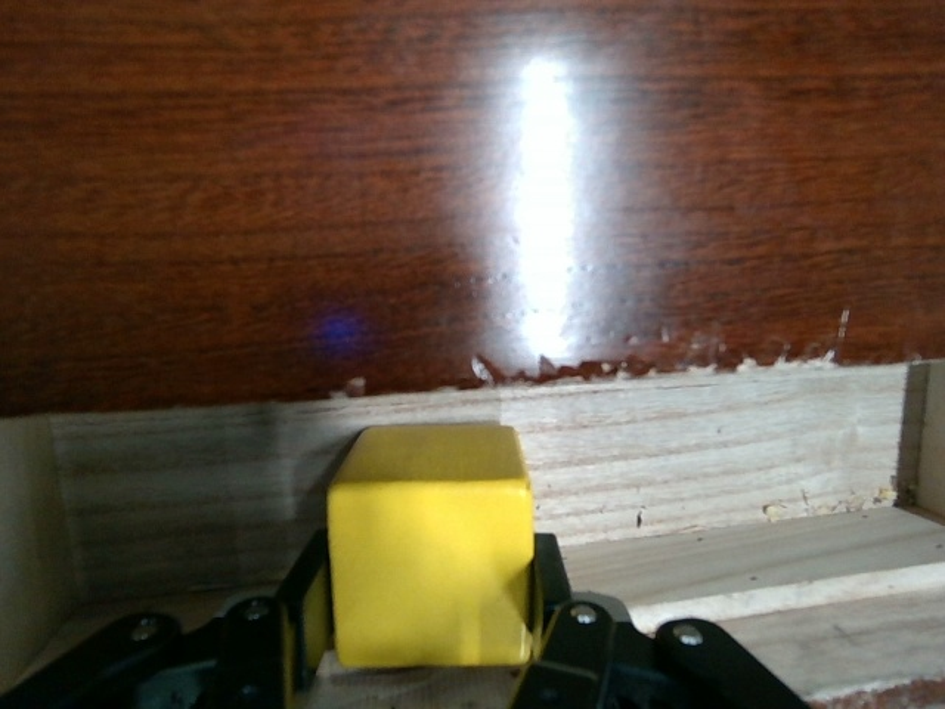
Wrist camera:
The width across the yellow cube works out to 1.9 inches.
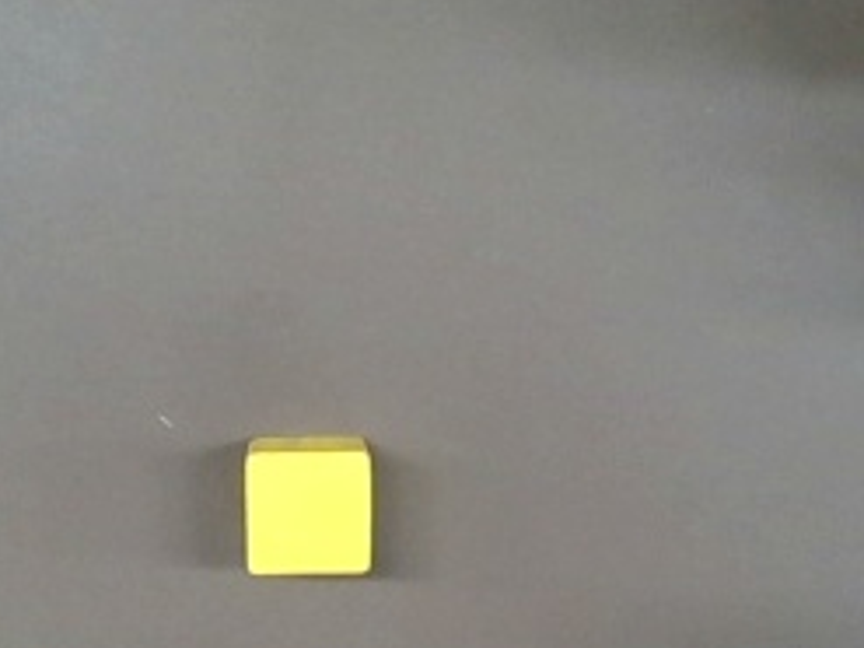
The width across the block works out to 2.1 inches.
